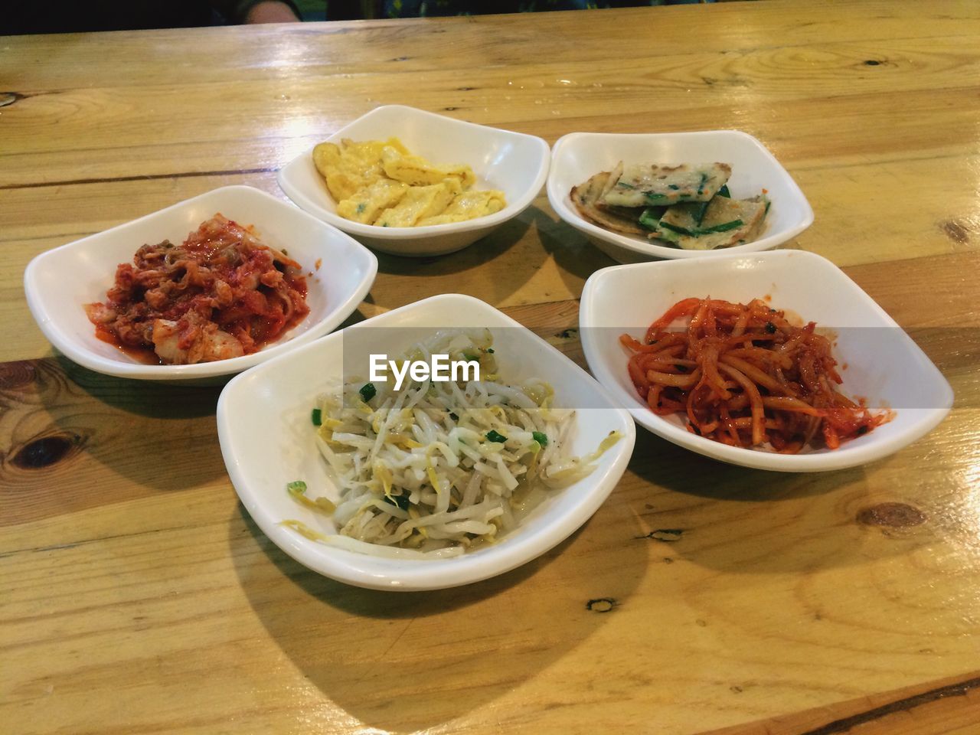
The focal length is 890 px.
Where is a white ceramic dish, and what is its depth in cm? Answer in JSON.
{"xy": [294, 453], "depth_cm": 27.7}
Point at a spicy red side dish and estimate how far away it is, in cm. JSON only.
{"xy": [745, 377], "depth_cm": 29.5}
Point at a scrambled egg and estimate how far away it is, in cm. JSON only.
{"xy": [399, 185], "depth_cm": 38.5}
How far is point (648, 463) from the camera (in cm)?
29.9
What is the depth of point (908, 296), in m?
0.37
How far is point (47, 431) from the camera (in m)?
0.30
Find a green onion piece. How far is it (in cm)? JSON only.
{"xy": [703, 230], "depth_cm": 35.9}
